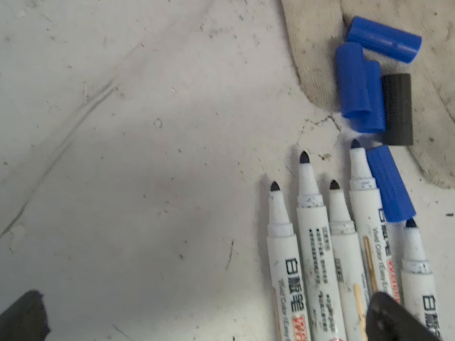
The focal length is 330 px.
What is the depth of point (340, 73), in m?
0.168
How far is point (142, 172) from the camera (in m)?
0.158
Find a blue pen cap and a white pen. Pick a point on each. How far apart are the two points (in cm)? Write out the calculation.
Blue pen cap: at (394, 43), depth ≈ 16.9 cm
White pen: at (328, 331), depth ≈ 14.4 cm
Gap in the image plane ≈ 12.9 cm
Depth gap = 16.9 − 14.4 = 2.5 cm
Distance = √(gap in the image plane² + depth gap²) = √(12.9² + 2.5²) = 13.1 cm
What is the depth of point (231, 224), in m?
0.159
